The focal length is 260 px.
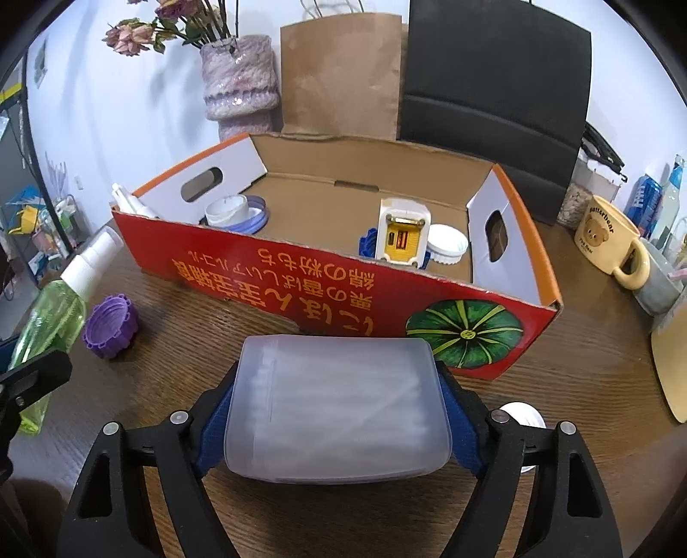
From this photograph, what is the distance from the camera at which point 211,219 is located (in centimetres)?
22.2

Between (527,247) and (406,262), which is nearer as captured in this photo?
(527,247)

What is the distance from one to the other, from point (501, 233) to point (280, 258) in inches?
6.47

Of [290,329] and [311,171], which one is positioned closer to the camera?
[290,329]

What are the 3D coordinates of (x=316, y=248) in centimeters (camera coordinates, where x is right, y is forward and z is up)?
(-1.0, 10.9, 1.8)

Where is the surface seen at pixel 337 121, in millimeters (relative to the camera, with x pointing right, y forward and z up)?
(-3, 337, 254)

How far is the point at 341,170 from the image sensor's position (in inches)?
12.05

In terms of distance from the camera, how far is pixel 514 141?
23.9cm

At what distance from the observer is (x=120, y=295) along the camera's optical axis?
15.6 centimetres

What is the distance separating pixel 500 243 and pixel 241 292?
0.186 meters

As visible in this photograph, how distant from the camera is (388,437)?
0.080 meters

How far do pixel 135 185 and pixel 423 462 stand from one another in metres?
1.048

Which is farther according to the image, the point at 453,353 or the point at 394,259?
the point at 394,259

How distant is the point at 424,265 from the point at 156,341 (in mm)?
205

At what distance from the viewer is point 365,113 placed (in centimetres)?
31.6

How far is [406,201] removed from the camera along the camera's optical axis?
174 mm

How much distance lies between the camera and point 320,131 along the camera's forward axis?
14.22 inches

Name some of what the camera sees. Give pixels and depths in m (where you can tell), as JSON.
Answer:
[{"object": "frosted plastic container", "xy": [337, 408], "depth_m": 0.087}, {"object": "bear mug", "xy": [608, 238]}, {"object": "open red cardboard box", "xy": [326, 283], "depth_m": 0.123}, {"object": "round white lid", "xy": [447, 245], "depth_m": 0.203}]
